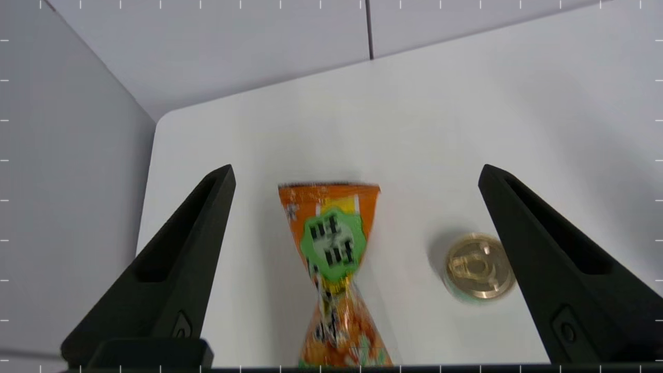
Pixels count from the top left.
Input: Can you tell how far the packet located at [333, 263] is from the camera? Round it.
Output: 30 centimetres
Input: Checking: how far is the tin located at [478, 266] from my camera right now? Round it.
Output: 32 centimetres
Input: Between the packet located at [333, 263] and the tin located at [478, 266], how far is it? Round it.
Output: 14 centimetres
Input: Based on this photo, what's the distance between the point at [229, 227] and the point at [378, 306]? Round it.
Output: 21 centimetres
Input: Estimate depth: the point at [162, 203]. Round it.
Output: 46 centimetres
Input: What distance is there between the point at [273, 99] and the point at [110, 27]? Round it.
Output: 23 centimetres
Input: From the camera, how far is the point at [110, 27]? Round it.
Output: 43 centimetres
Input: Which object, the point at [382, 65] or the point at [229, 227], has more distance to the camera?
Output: the point at [382, 65]
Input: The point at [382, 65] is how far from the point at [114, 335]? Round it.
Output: 54 centimetres
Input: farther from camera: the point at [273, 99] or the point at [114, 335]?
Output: the point at [273, 99]
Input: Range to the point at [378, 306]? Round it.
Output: 34 centimetres
